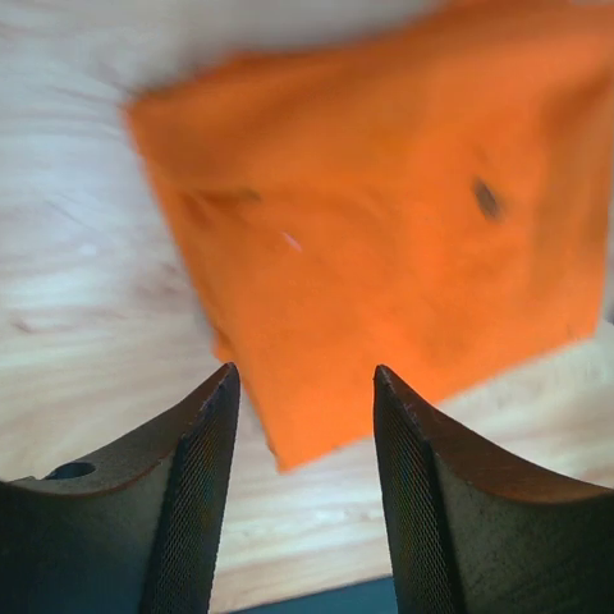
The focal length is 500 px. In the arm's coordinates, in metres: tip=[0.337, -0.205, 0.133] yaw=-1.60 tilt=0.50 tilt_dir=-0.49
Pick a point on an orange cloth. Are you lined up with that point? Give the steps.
Orange cloth: pixel (390, 198)
Where the gripper would land: (261, 281)
Offset right in the picture ≈ 0.064 m
Offset up in the picture ≈ 0.033 m
Picture right, in the arm's axes = (cos(yaw), sin(yaw)) = (cos(-1.60), sin(-1.60)) = (-0.029, -1.000)
Picture up, in the arm's axes = (-sin(yaw), cos(yaw)) = (1.000, -0.029)
Move = offset right × picture right + offset up × picture up = 0.064 × (-0.029, -1.000) + 0.033 × (1.000, -0.029) = (0.031, -0.065) m
Goal = tip + move = (0.337, -0.205) + (0.031, -0.065) = (0.368, -0.270) m
Length of the move = √(0.031² + (-0.065)²) = 0.072 m
Lined up (within 0.02 m)? 0.072 ≥ 0.02, so no
